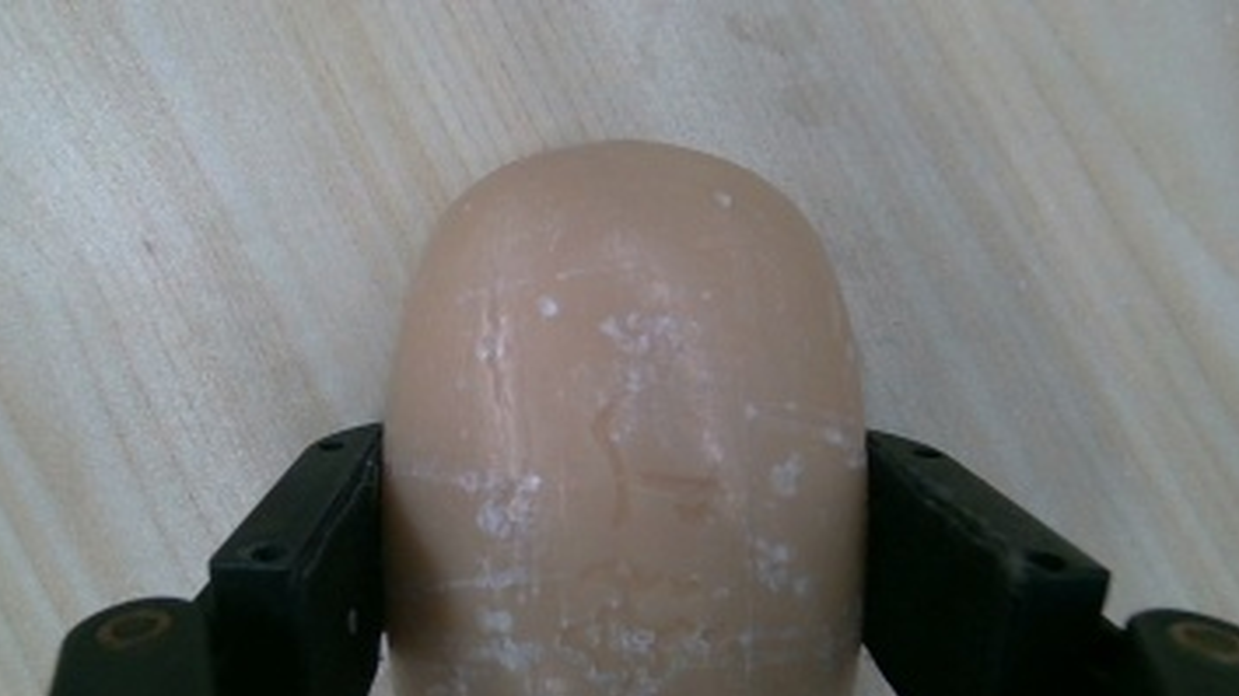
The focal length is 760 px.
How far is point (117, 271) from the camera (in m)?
0.104
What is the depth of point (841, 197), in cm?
10.9
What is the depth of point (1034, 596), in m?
0.063
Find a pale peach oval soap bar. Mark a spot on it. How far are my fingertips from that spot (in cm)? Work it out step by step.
Where the fingertips would meet: at (601, 463), depth ≈ 11.2 cm
Pale peach oval soap bar: at (628, 466), depth ≈ 7.0 cm
Ahead = object depth - fingertip depth = 7.0 - 11.2 = -4.2 cm
Right of the fingertips ≈ -0.1 cm
Down from the fingertips ≈ -0.2 cm
Total distance = √(ahead² + right² + down²) = √((-4.2)² + (-0.1)² + (-0.2)²) = 4.2 cm
